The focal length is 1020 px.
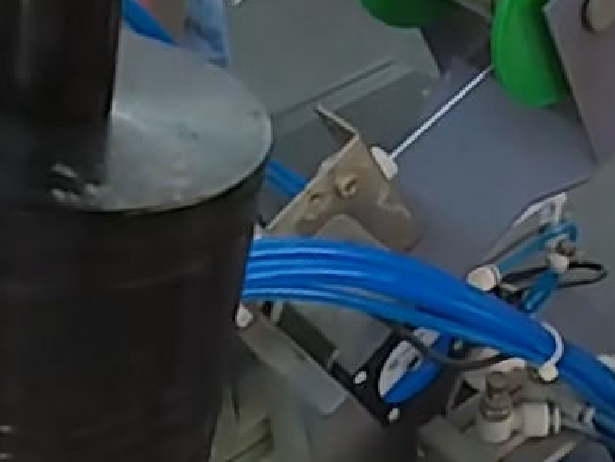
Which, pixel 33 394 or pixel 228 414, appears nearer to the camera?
pixel 33 394

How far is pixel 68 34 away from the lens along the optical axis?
0.293 feet

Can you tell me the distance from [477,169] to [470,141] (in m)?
0.014

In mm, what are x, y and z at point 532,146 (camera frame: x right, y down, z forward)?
(82, -31, 368)

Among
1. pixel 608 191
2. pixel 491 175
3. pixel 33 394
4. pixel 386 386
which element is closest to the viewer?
pixel 33 394

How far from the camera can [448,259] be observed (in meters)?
0.366

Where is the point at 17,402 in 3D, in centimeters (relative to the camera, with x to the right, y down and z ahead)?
(-2.7, 1.6, 9.7)

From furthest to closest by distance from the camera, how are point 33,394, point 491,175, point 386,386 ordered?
point 491,175 → point 386,386 → point 33,394

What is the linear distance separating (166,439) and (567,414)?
304 mm

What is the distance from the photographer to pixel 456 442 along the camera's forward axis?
0.391m

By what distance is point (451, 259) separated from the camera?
1.200ft

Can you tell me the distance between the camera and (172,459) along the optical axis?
10.7 cm

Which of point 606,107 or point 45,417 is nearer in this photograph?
point 45,417

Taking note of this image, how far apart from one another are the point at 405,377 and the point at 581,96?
0.108 meters

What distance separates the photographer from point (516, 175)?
0.367 metres

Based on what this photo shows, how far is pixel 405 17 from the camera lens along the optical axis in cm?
36.8

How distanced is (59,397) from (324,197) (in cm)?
23.1

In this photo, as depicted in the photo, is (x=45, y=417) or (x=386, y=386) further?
(x=386, y=386)

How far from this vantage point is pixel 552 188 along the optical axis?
361 mm

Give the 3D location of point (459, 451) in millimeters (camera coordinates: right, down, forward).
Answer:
(59, 86, 390)

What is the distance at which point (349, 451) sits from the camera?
42.2 centimetres

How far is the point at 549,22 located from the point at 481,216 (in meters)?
0.088
